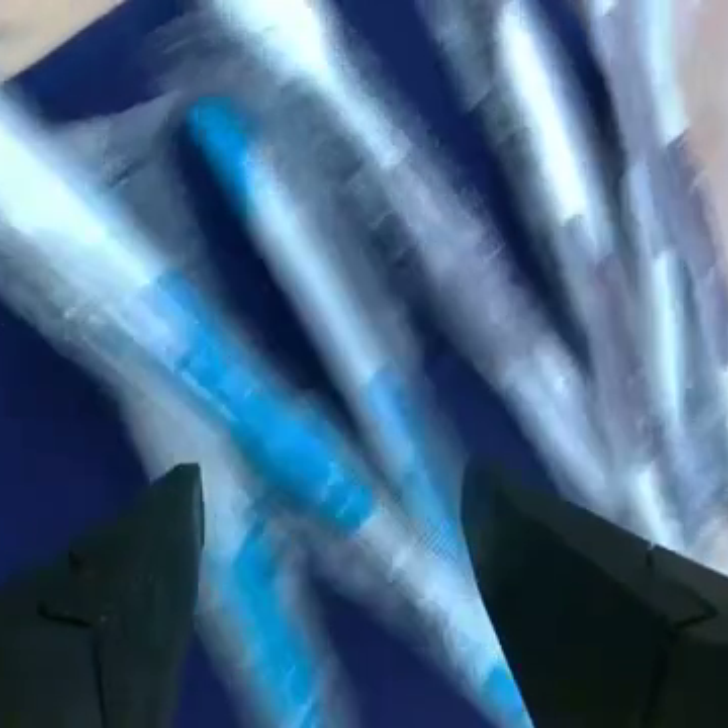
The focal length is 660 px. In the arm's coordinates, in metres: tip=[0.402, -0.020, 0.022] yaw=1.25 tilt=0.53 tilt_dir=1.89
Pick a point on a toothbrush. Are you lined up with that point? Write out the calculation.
Toothbrush: at (490, 312)
Spot straight below the gripper: (297, 473)
Gap right in the picture ≈ 0.047 m
Gap up in the picture ≈ 0.029 m
Picture right, in the arm's axes = (cos(yaw), sin(yaw)) = (cos(1.25), sin(1.25)) = (0.315, 0.949)
Picture up, in the arm's axes = (-sin(yaw), cos(yaw)) = (-0.949, 0.315)
Move = gap right * picture right + gap up * picture up = 0.047 * (0.315, 0.949) + 0.029 * (-0.949, 0.315) = (-0.013, 0.054) m
Target = tip + move = (0.402, -0.020) + (-0.013, 0.054) = (0.389, 0.034) m
Length of the move = sqrt((-0.013)^2 + 0.054^2) = 0.056 m
Lined up (within 0.02 m)? 0.056 >= 0.02, so no
